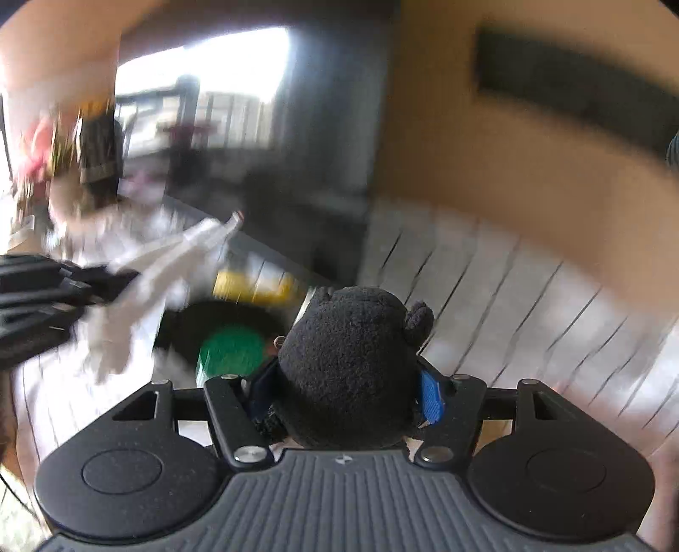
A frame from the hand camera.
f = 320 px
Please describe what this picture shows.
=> A black gripper holds a dark, fuzzy plush object in front of a blurred, tilted indoor scene that includes a light surface with dark lines, a large dark screen-like panel and various small items.
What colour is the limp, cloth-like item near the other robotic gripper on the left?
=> White or off-white.
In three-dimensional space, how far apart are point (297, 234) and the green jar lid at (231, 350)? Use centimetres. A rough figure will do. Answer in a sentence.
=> distance from point (297, 234) to the green jar lid at (231, 350) is roughly 13 cm
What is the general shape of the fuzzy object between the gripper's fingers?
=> It is roughly round, with small rounded protrusions near the top.
